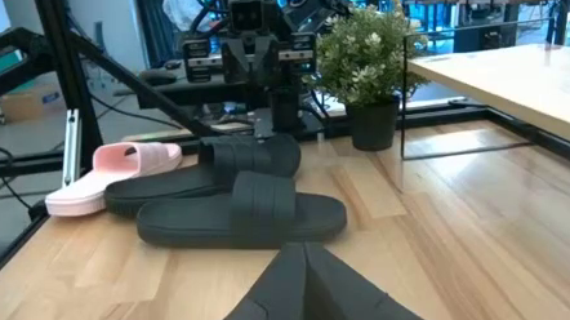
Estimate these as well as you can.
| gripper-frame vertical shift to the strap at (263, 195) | Down: 4.3 in |
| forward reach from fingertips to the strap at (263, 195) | 12.4 in |
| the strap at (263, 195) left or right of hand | Left |
